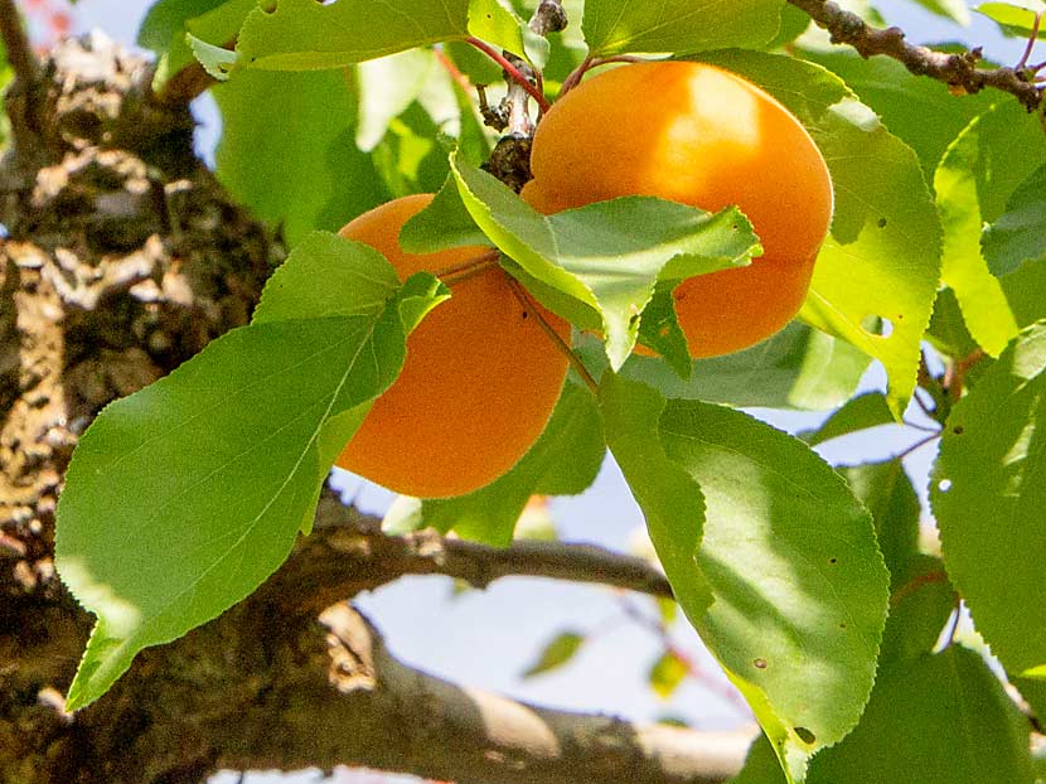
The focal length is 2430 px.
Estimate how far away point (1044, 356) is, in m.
0.433
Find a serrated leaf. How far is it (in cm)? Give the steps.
Location: (223, 458)
Edges: (68, 705), (382, 259)
Apparent size = √((382 − 68)² + (705 − 259)²) = 545 px
Real size ≈ 7.2 cm
Depth = focal length × real size ÷ apparent size = 2430 × 7.2 ÷ 545 = 32.1 cm
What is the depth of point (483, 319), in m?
0.340
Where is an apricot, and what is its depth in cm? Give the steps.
Location: (703, 172)
Edges: (579, 83), (808, 280)
Apparent size = √((808 − 579)² + (280 − 83)²) = 302 px
Real size ≈ 4.2 cm
Depth = focal length × real size ÷ apparent size = 2430 × 4.2 ÷ 302 = 33.8 cm
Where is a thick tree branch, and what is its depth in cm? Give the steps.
Location: (468, 731)
Edges: (235, 721), (726, 778)
Apparent size = √((726 − 235)² + (778 − 721)²) = 494 px
Real size ≈ 11.8 cm
Depth = focal length × real size ÷ apparent size = 2430 × 11.8 ÷ 494 = 58.0 cm
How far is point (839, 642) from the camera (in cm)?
34.1
